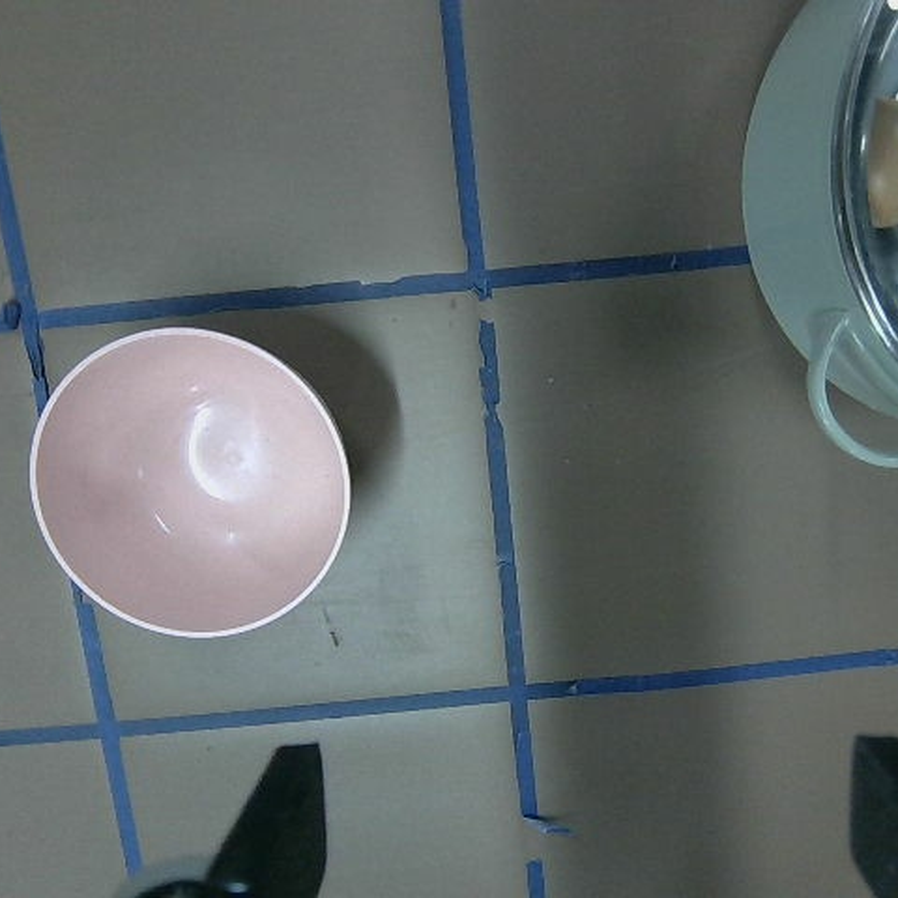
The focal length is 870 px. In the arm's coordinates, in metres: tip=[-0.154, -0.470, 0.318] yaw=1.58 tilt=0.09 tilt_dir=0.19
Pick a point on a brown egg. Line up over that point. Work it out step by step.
Brown egg: pixel (897, 154)
Where the gripper would land: (527, 444)
Offset right in the image ~ 0.165 m
Offset up in the image ~ 0.143 m
Image right, in the arm's axes = (cos(yaw), sin(yaw)) = (cos(1.58), sin(1.58)) = (-0.009, 1.000)
Image up, in the arm's axes = (-sin(yaw), cos(yaw)) = (-1.000, -0.009)
Move = offset right * image right + offset up * image up = 0.165 * (-0.009, 1.000) + 0.143 * (-1.000, -0.009) = (-0.144, 0.164) m
Target = tip + move = (-0.154, -0.470) + (-0.144, 0.164) = (-0.298, -0.306) m
Length of the move = sqrt((-0.144)**2 + 0.164**2) = 0.218 m
Lined up already (within 0.02 m)? 0.218 >= 0.02, so no
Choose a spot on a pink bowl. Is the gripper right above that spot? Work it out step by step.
Pink bowl: pixel (191, 481)
Where the gripper would land: (527, 444)
Offset right in the image ~ -0.181 m
Offset up in the image ~ -0.016 m
Image right, in the arm's axes = (cos(yaw), sin(yaw)) = (cos(1.58), sin(1.58)) = (-0.009, 1.000)
Image up, in the arm's axes = (-sin(yaw), cos(yaw)) = (-1.000, -0.009)
Move = offset right * image right + offset up * image up = -0.181 * (-0.009, 1.000) + (-0.016) * (-1.000, -0.009) = (0.018, -0.181) m
Target = tip + move = (-0.154, -0.470) + (0.018, -0.181) = (-0.136, -0.651) m
Length of the move = sqrt(0.018**2 + (-0.181)**2) = 0.182 m
Lined up (within 0.02 m)? 0.182 >= 0.02, so no
